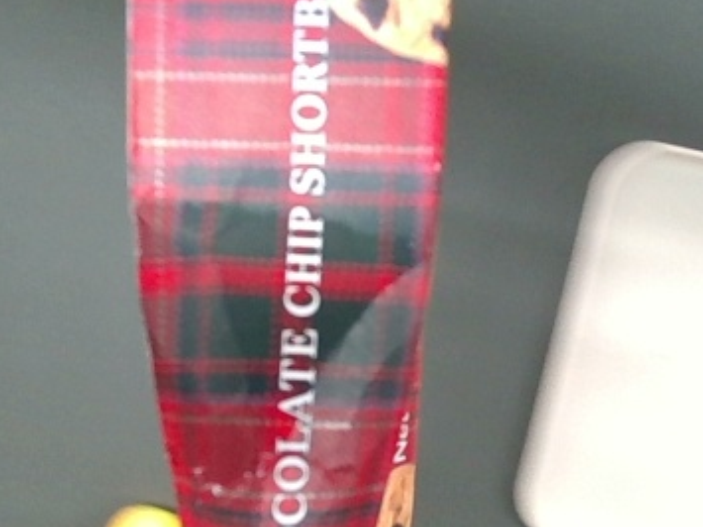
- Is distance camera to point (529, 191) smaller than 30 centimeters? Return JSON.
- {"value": false}
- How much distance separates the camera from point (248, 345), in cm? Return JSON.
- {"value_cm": 8.2}
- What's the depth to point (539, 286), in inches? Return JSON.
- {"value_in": 19.5}
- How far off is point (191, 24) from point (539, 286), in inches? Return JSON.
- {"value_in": 17.3}
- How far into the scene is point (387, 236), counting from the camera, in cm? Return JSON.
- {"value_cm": 8.2}
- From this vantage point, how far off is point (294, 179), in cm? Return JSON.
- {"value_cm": 8.0}
